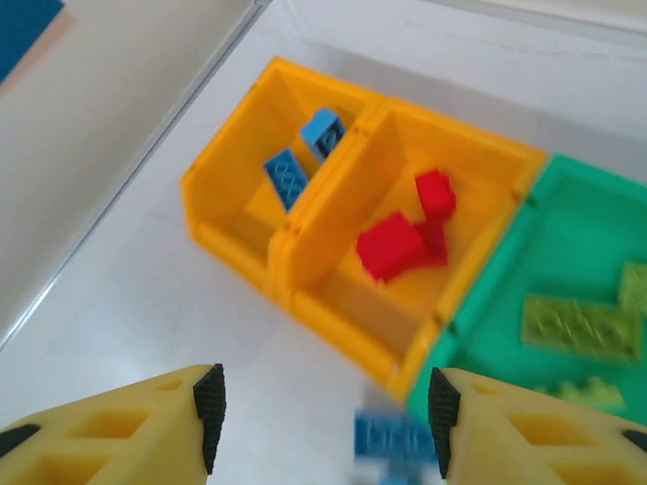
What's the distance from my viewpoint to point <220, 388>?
It's about 9.2 centimetres away.

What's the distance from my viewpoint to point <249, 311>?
It's about 36.1 centimetres away.

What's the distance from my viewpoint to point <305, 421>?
It's about 31.1 centimetres away.

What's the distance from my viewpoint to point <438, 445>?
It's about 8.8 centimetres away.

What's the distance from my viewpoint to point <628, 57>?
It's about 32.1 centimetres away.

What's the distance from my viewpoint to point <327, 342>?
It's about 29.8 centimetres away.

